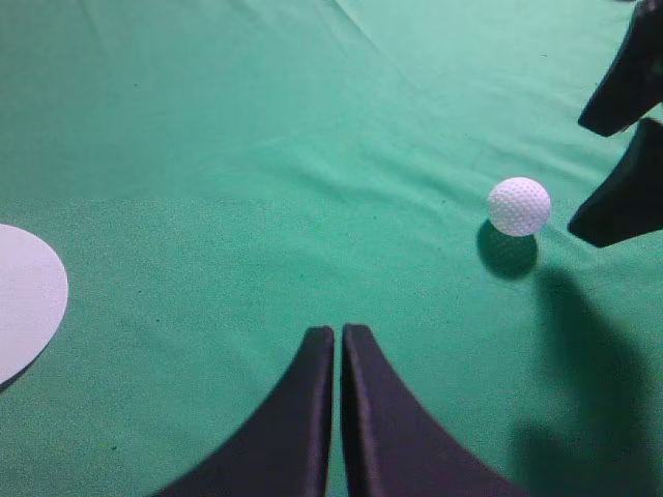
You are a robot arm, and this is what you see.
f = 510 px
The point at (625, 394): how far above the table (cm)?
0.0 centimeters.

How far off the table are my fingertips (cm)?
16.5 centimeters.

